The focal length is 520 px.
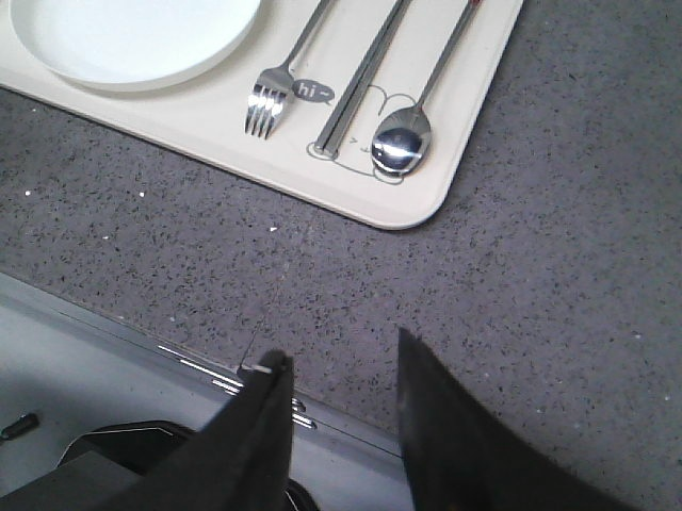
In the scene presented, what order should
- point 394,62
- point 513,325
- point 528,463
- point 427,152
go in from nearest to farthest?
point 528,463
point 513,325
point 427,152
point 394,62

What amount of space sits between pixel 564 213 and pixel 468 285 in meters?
0.079

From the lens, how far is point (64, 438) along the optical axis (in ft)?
3.559

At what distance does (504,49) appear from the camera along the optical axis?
0.381 m

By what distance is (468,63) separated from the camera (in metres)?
0.374

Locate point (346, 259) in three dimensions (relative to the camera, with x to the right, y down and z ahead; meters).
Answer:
(0.006, 0.010, 0.318)

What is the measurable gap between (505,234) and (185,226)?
0.198 meters

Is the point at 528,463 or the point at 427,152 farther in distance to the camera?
the point at 427,152

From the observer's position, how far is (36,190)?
1.113ft

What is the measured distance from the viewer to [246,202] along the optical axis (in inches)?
13.16

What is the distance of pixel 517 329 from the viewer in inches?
11.76

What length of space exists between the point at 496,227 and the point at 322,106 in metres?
0.142

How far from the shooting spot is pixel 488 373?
0.949 ft

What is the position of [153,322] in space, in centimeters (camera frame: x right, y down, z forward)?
(-10.6, 4.5, 30.4)

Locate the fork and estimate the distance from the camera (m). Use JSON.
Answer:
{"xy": [272, 101], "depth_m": 0.347}

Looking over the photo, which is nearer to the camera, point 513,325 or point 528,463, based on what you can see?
point 528,463

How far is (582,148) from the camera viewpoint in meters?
0.346

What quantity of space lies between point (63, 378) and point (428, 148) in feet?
3.510
